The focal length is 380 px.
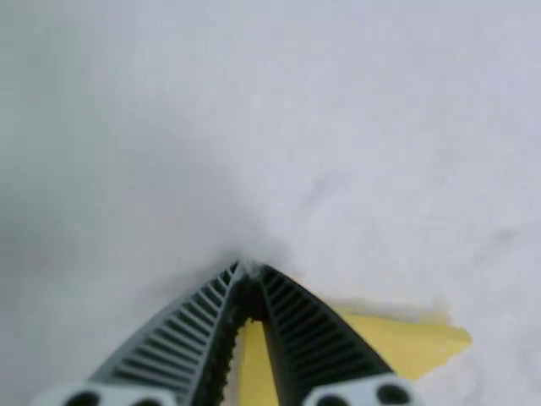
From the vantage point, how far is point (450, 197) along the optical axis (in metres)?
0.112

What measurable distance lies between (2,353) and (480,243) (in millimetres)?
159

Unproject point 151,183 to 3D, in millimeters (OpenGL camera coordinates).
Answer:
(-35, 6, -113)

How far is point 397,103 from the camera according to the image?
10.6 cm

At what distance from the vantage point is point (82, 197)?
0.115 meters

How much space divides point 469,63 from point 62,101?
0.113 m

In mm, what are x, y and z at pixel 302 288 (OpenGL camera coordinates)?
(9, -24, -109)

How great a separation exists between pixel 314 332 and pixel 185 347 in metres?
0.032

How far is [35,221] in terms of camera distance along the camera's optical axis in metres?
0.117

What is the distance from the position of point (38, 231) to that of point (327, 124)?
93 millimetres

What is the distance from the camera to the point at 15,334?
5.00 inches

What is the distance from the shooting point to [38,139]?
11.1cm

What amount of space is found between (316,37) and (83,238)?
9.0cm

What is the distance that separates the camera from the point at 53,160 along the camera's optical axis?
112 millimetres

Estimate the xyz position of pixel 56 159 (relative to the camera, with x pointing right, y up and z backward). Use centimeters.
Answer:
(-6.3, 1.3, -11.2)

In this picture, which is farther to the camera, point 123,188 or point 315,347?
point 123,188

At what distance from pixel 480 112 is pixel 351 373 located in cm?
7.8

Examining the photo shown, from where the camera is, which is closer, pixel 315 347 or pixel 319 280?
pixel 315 347

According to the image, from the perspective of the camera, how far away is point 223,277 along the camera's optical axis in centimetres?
11.5

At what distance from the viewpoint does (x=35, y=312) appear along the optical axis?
0.409ft
